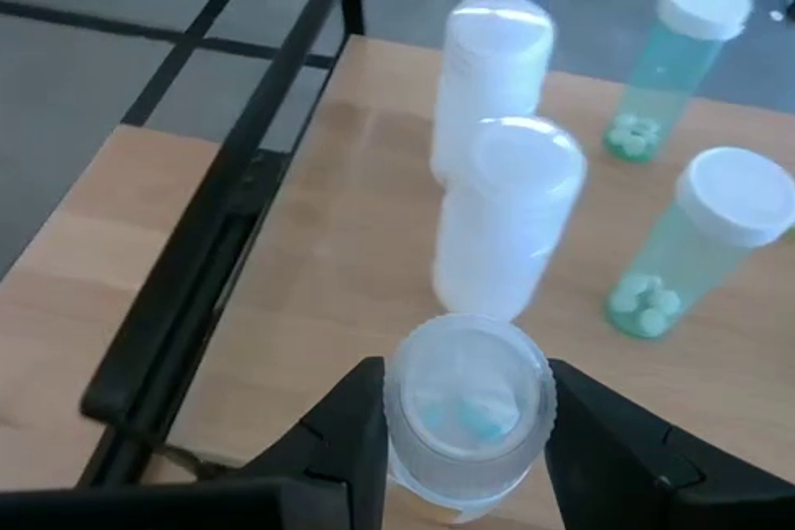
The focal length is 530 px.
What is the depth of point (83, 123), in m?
1.561
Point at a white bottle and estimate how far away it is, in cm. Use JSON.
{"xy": [498, 42], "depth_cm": 14.9}
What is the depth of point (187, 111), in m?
1.607
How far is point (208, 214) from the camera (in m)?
0.142
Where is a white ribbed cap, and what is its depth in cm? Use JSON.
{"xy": [740, 200], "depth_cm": 12.2}
